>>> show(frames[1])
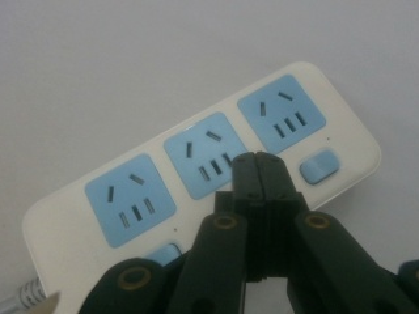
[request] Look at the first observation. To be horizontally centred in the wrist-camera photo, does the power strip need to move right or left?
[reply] right
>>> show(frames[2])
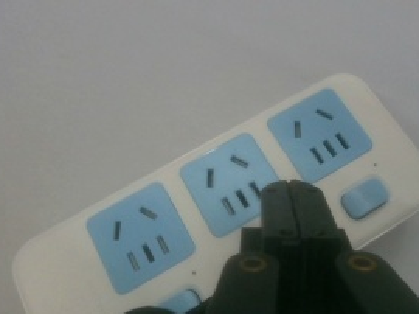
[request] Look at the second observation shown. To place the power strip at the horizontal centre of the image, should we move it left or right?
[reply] right
